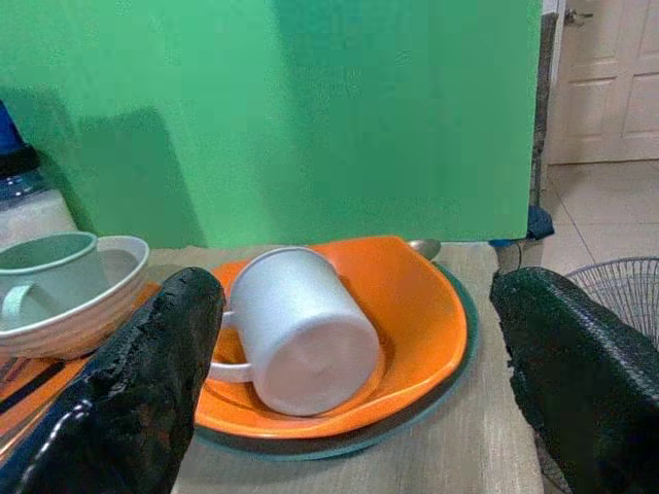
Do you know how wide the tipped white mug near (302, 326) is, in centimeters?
roughly 10.6cm
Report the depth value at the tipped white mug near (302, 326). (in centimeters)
roughly 22.8cm
